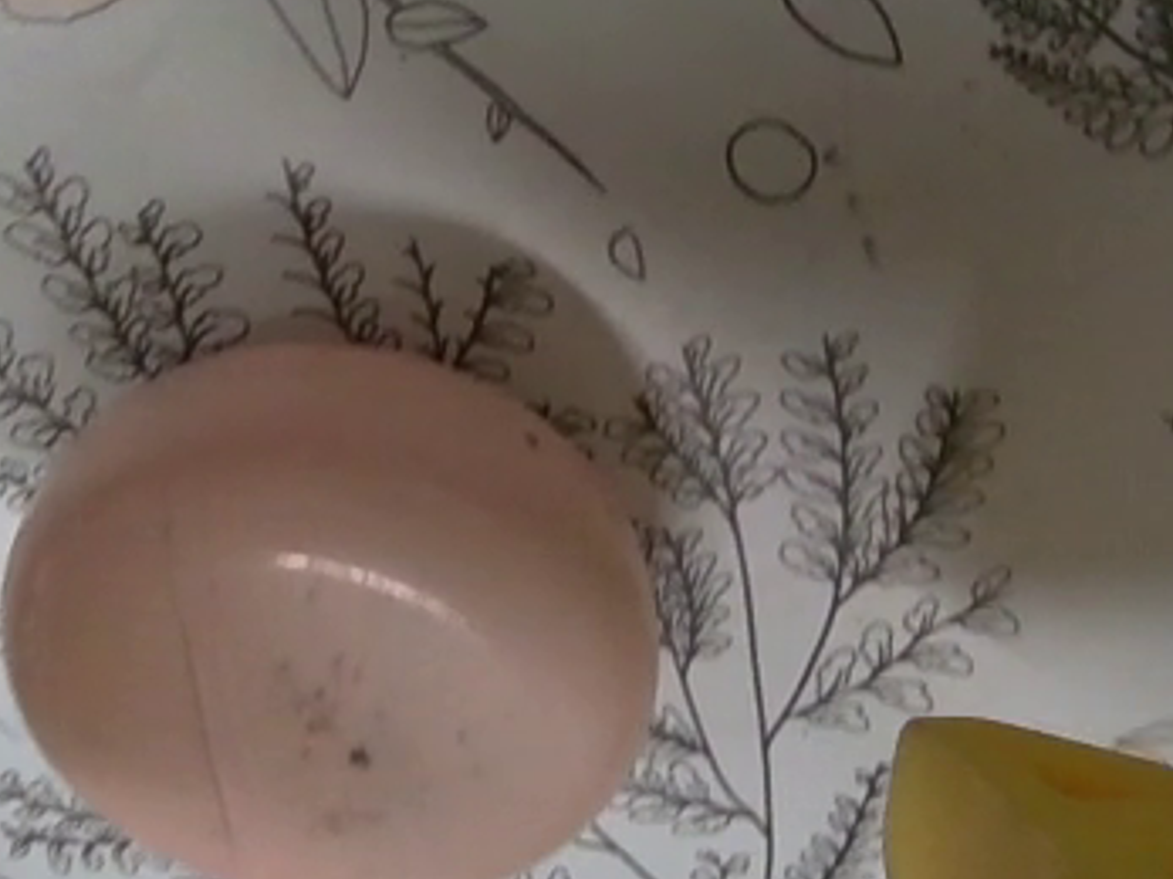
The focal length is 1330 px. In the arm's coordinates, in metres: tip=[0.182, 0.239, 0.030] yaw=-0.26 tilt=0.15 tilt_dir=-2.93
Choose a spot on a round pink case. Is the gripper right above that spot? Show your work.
Round pink case: pixel (322, 623)
Where the gripper would land: (434, 768)
Gap right in the image: about -0.008 m
Gap up in the image: about 0.013 m
Image right, in the arm's axes = (cos(yaw), sin(yaw)) = (cos(-0.26), sin(-0.26)) = (0.966, -0.257)
Image up, in the arm's axes = (-sin(yaw), cos(yaw)) = (0.257, 0.966)
Move = gap right * image right + gap up * image up = -0.008 * (0.966, -0.257) + 0.013 * (0.257, 0.966) = (-0.004, 0.015) m
Target = tip + move = (0.182, 0.239) + (-0.004, 0.015) = (0.178, 0.254) m
Length of the move = sqrt((-0.004)^2 + 0.015^2) = 0.016 m
Lined up (within 0.02 m)? 0.016 < 0.02, so yes
